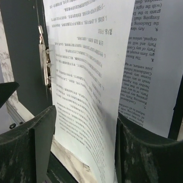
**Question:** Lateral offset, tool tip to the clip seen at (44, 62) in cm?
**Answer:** Left by 6.7 cm.

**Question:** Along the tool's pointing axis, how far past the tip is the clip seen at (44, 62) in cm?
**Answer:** Approximately 12.4 cm.

